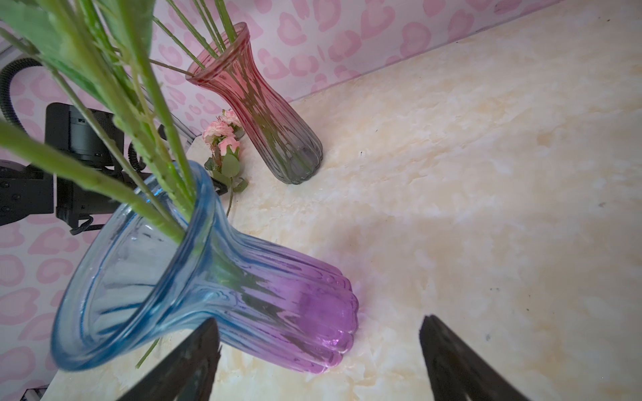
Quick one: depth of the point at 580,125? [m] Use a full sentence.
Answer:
The point at 580,125 appears at a camera distance of 0.241 m.
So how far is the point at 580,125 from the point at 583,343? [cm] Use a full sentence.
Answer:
The distance separating the point at 580,125 and the point at 583,343 is roughly 20.8 cm.
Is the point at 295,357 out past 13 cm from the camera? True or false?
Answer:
True
